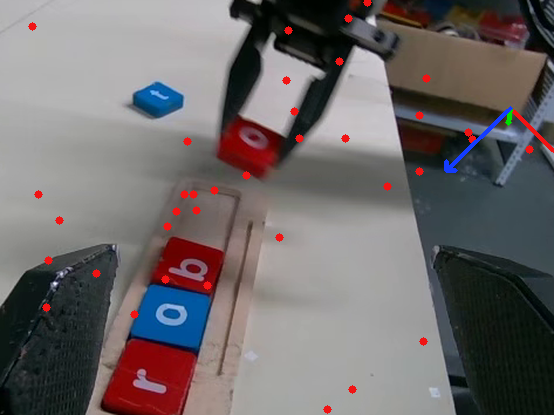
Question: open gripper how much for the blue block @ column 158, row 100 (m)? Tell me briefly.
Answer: roughly 0.038 m

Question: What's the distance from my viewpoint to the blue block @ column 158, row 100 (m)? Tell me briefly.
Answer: I'd estimate 0.387 m.

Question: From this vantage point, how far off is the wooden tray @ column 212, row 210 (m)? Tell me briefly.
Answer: Looks like 0.298 m.

